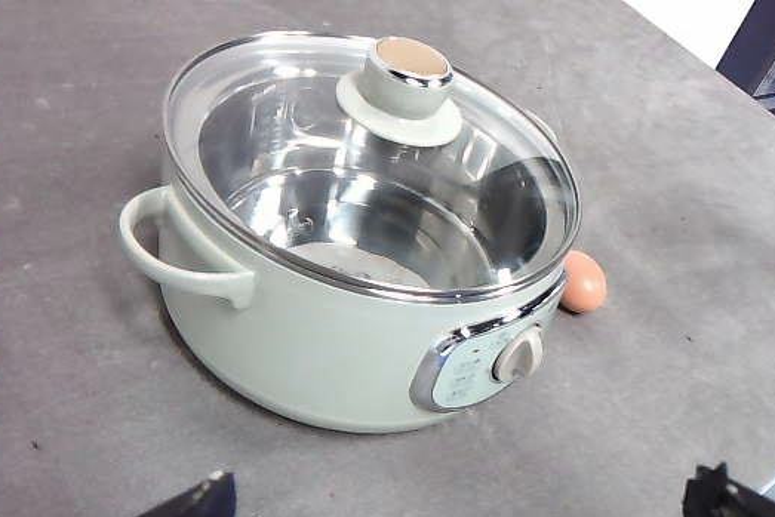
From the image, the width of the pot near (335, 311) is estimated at 22cm.
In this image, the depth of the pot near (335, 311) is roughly 32cm.
